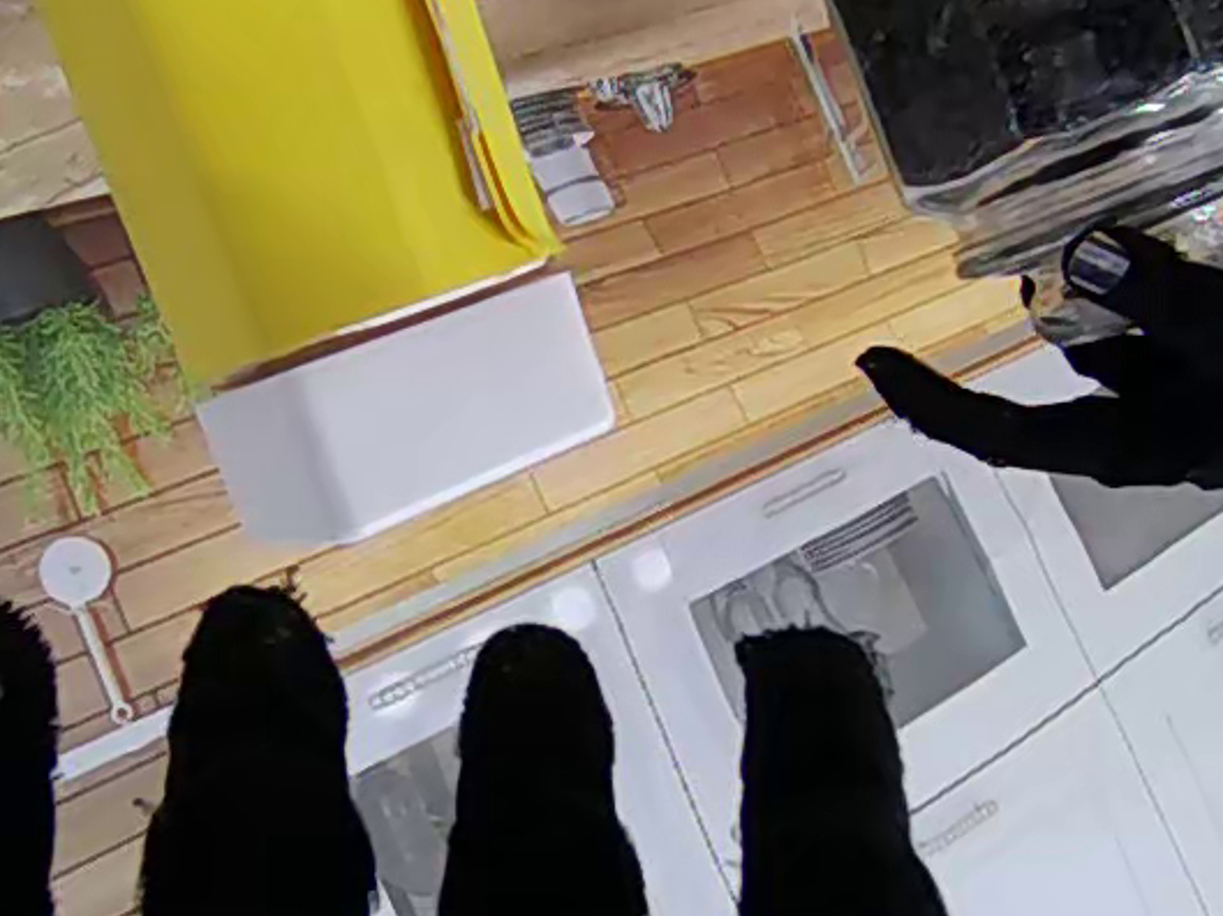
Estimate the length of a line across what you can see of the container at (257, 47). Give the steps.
Physical size ~ 7.1 cm
Opposite edges: (91, 141), (478, 8)
Apparent size = sqrt((478 - 91)**2 + (141 - 8)**2) = 409 px
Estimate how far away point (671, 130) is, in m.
0.781
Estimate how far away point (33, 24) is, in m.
0.310
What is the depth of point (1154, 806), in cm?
82.1
